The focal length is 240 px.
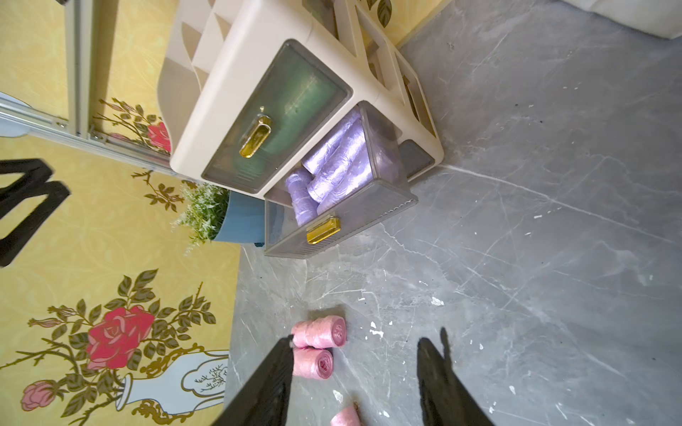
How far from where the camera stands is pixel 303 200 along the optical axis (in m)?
0.291

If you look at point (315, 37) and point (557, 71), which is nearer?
point (315, 37)

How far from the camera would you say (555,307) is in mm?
209

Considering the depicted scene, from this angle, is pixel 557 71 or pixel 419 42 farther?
pixel 419 42

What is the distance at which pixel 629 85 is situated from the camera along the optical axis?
0.679 ft

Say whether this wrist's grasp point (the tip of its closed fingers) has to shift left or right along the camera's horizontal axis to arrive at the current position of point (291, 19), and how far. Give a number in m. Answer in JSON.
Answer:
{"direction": "left", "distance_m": 0.040}

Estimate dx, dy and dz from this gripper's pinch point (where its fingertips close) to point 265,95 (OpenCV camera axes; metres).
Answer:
(-0.072, -0.147, 0.113)

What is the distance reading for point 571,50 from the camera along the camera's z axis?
0.243 meters

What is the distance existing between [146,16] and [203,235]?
1.196 ft

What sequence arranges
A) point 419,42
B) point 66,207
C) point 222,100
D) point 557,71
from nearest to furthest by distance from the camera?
point 222,100, point 557,71, point 419,42, point 66,207

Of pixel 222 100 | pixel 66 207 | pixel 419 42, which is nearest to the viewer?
pixel 222 100

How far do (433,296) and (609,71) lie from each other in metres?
0.262

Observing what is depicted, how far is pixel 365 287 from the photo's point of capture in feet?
1.185

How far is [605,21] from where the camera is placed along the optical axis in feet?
0.750

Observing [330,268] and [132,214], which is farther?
[132,214]

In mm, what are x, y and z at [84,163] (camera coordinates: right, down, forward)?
(-652, -117, 593)

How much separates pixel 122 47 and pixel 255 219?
0.375 meters

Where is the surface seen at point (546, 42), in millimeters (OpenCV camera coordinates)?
(218, -175, 261)

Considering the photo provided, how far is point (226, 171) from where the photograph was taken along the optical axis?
275mm

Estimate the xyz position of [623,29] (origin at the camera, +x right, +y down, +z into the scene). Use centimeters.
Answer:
(25.3, -15.8, 21.8)

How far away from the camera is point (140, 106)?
551 mm

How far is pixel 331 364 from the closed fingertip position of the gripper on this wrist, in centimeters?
32.2

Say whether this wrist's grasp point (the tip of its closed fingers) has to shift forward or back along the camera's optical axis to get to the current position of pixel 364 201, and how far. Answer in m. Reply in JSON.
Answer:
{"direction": "forward", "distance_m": 0.128}

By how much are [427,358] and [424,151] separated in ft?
0.805

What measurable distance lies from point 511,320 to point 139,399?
0.771 metres

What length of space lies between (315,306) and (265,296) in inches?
7.61

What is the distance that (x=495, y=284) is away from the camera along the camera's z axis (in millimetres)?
245
